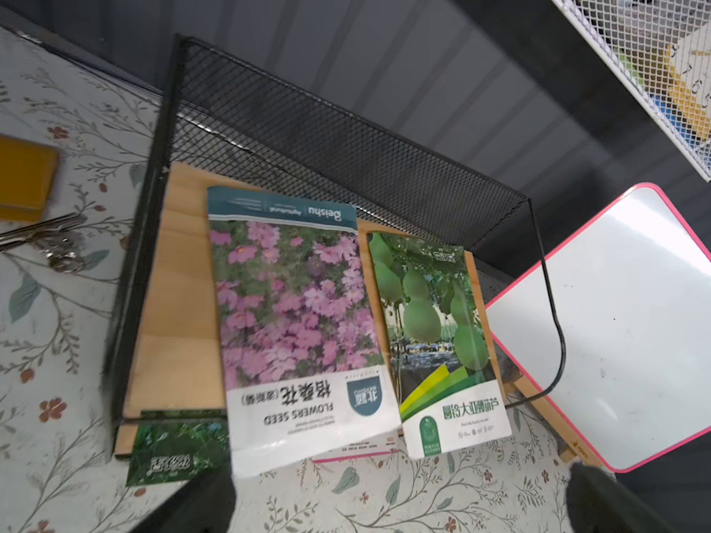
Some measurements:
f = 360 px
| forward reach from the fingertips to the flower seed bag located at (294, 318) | 14 centimetres |
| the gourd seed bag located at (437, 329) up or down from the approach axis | Down |
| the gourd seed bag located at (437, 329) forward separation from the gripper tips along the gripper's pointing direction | 20 centimetres |
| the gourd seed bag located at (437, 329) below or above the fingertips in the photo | Above |
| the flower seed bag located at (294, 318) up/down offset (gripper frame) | Down by 4 centimetres |
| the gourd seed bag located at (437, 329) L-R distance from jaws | Right by 4 centimetres |
